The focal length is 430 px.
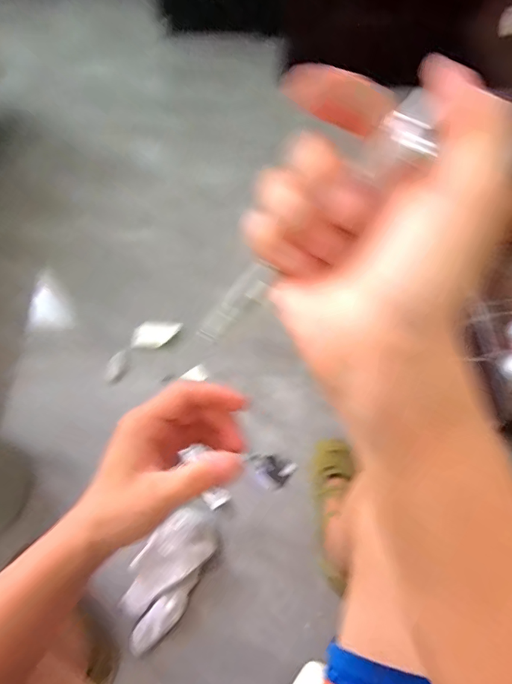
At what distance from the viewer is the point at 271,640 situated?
69.5 cm

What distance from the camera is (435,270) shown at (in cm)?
14.9

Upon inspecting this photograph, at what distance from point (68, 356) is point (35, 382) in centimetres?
11.2

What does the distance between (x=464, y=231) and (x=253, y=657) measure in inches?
30.01

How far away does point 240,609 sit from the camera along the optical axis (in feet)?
2.353

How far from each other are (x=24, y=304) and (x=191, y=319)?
25.80 inches

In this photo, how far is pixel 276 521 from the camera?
763 mm

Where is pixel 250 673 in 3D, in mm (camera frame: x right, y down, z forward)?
(-9, 513, 673)

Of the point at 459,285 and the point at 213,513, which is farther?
the point at 213,513

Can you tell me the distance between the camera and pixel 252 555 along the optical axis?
74.7 centimetres

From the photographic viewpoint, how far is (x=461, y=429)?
15.5 cm

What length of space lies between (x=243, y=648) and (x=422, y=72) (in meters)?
0.796

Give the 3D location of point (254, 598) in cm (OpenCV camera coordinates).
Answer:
(-0.3, 42.7, 72.4)

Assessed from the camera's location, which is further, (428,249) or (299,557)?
(299,557)

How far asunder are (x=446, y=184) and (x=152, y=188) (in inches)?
59.89

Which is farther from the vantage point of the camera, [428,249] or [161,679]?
[161,679]

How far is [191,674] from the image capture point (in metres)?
0.672

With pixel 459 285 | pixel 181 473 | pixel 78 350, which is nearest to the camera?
pixel 459 285

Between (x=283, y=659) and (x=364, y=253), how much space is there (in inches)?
29.20

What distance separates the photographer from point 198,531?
699 millimetres

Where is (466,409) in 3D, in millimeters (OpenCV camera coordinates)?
(74, 24, 153)

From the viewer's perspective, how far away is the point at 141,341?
2.977 feet

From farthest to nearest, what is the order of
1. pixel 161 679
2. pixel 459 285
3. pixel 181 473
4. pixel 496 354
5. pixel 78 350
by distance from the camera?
pixel 78 350
pixel 496 354
pixel 161 679
pixel 181 473
pixel 459 285
